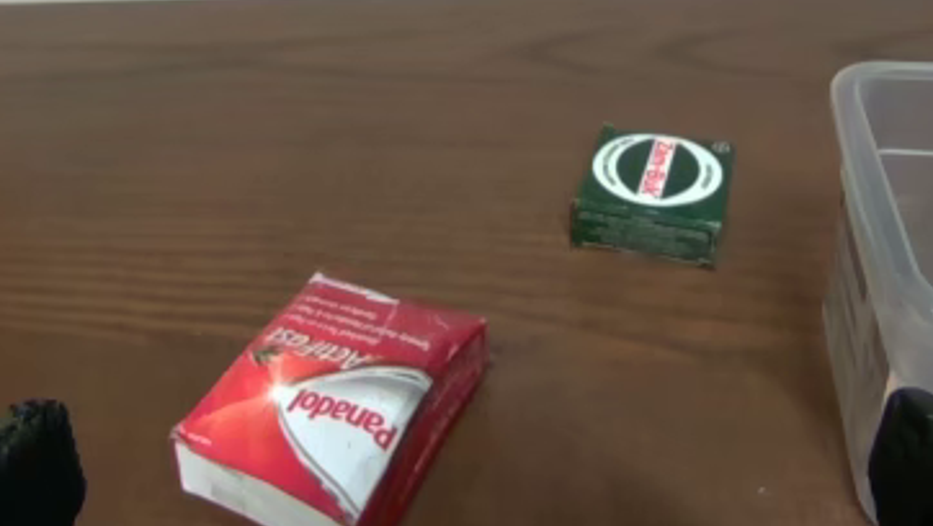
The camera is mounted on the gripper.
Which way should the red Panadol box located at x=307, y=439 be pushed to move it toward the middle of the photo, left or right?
Right.

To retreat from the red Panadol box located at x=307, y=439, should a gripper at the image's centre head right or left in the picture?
Right.

